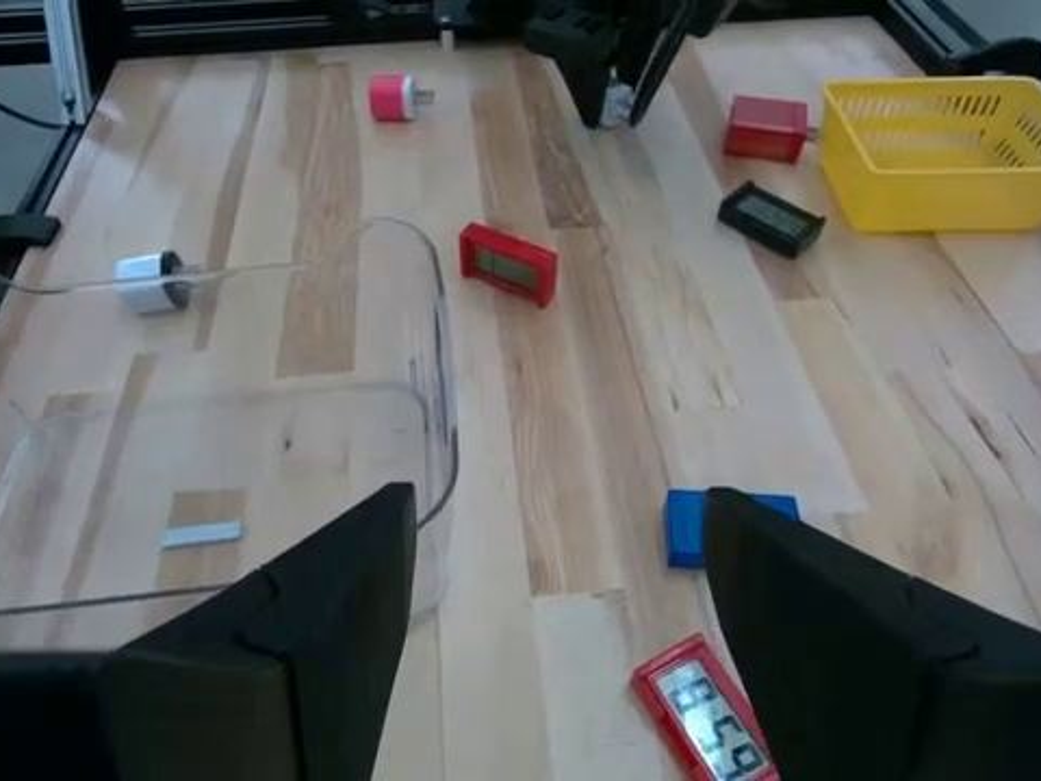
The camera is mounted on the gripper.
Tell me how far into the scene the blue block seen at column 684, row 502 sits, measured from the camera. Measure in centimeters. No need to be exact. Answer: 34
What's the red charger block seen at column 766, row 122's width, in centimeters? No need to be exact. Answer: 6
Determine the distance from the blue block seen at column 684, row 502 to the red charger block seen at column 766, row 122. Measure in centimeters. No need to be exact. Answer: 33
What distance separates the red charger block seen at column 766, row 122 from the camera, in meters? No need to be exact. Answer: 0.53
